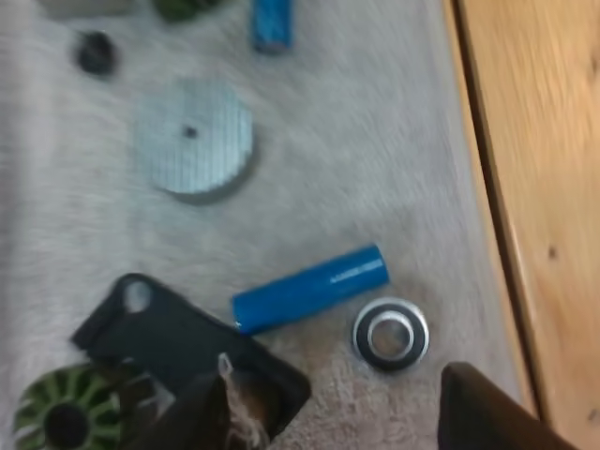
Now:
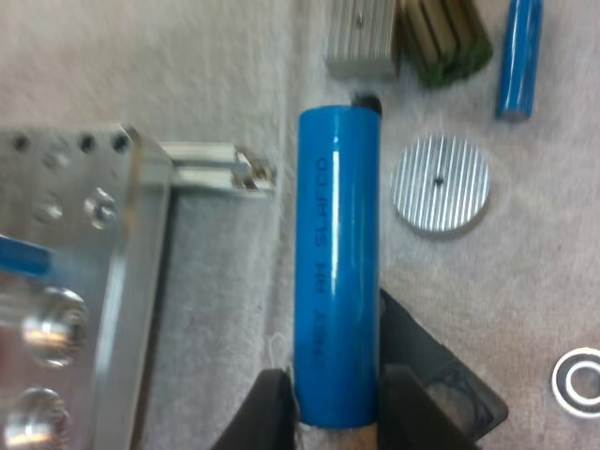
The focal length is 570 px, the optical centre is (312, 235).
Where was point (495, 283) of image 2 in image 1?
[280, 244]
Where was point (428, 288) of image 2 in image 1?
[206, 262]
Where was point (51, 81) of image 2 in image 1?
out of view
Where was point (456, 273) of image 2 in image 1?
[235, 239]
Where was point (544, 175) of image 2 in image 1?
[315, 113]
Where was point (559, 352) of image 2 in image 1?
[356, 307]
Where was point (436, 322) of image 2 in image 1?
[220, 301]
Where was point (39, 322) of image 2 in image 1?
out of view
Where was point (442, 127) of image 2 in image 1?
[194, 68]
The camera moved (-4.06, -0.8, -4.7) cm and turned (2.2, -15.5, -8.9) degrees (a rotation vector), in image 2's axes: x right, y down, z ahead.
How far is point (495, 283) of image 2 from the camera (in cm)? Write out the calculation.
In image 1: (280, 244)
Lens distortion: small
With the camera's turn undone = (280, 244) rotated by (-2.2, 15.5, 8.9) degrees = (433, 273)
Shift in x = 433 − 495 = -62 px
Pixels from centre = 433 − 312 = 121 px
Depth = (focal length × move right − pixels from centre × move ahead) / shift = (570 × (-4.06) − 121 × (-4.7)) / (-62) = (-2314.2 − (-568.7)) / (-62) = -1745.5 / (-62) = 28.2 cm
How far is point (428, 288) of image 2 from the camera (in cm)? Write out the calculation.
In image 1: (206, 262)
Lens distortion: small
With the camera's turn undone = (206, 262) rotated by (-2.2, 15.5, 8.9) degrees = (356, 279)
Shift in x = 356 − 428 = -72 px
Pixels from centre = 356 − 312 = 44 px
Depth = (focal length × move right − pixels from centre × move ahead) / shift = (570 × (-4.06) − 44 × (-4.7)) / (-72) = (-2314.2 − (-206.8)) / (-72) = -2107.4 / (-72) = 29.3 cm
